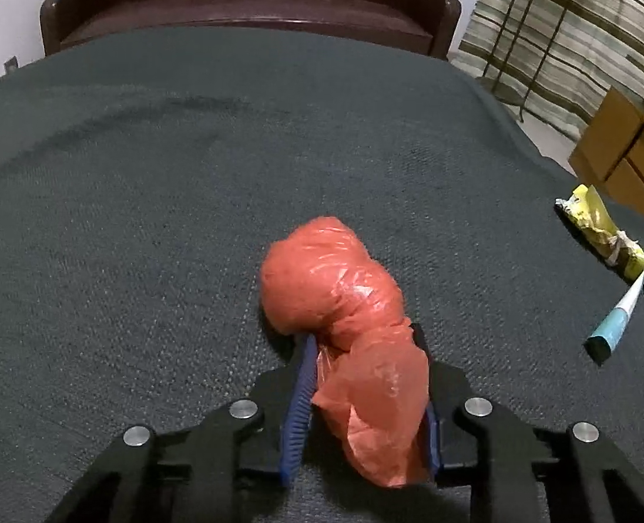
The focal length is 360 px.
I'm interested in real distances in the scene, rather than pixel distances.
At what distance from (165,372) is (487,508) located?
0.107m

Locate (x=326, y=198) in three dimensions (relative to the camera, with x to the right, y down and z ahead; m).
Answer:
(0.002, -0.032, 0.180)

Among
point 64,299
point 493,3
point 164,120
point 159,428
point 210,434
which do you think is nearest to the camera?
point 210,434

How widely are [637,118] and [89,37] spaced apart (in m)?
2.122

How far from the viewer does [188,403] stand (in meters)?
0.110

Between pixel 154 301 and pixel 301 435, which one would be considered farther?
pixel 154 301

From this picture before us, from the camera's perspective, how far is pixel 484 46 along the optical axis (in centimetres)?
155.4

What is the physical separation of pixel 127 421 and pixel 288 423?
2.63 inches

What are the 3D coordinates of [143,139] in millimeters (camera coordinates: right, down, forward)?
(-111, -72, 192)

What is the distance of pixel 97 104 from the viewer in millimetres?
210

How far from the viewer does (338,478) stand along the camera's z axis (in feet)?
0.331

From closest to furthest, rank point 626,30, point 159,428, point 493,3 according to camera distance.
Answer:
1. point 159,428
2. point 626,30
3. point 493,3

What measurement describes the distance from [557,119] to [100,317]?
2.116m

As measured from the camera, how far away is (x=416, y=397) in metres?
0.079

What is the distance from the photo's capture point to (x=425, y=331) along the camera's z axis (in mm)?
140

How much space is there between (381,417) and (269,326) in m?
0.066

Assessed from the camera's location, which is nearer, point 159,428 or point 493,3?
point 159,428

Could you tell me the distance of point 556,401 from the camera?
124 millimetres

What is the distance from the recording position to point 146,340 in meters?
0.121

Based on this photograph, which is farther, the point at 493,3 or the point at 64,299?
the point at 493,3

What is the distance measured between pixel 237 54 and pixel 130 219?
0.244 meters

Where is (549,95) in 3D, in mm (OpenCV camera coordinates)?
(1178, -878, 1480)

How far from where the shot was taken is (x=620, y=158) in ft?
3.364
